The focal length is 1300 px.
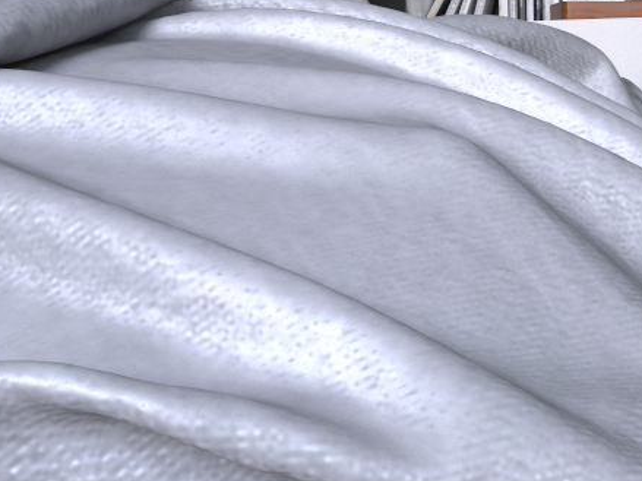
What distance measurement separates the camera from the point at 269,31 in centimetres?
85

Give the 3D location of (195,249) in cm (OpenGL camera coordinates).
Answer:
(-5, 0, -53)

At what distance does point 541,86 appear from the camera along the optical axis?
2.67 feet

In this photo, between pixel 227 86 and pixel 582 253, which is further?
pixel 227 86

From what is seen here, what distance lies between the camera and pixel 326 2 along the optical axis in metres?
0.94

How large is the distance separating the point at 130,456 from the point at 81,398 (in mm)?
38

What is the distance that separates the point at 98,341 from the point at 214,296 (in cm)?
5

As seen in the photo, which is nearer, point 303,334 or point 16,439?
point 16,439

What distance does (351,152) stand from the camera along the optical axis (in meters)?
0.63

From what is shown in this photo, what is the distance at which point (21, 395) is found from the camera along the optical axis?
0.46m

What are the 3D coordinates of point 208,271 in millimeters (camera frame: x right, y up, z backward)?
(-45, -12, -528)

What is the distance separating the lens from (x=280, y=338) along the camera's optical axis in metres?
0.51

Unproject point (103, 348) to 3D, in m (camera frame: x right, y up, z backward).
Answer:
(-0.09, -0.04, -0.53)

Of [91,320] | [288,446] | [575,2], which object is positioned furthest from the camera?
[575,2]

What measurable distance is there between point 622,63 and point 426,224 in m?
3.20

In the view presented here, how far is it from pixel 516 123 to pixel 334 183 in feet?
0.40

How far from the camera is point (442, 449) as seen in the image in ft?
1.55

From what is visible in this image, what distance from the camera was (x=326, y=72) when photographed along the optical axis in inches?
27.9

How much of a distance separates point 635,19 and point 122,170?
3.21 meters

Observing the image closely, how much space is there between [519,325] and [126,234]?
0.17 metres

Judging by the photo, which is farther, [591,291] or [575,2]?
[575,2]

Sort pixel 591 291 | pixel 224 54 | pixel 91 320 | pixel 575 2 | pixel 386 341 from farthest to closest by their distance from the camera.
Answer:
1. pixel 575 2
2. pixel 224 54
3. pixel 591 291
4. pixel 91 320
5. pixel 386 341

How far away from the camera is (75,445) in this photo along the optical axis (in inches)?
19.0
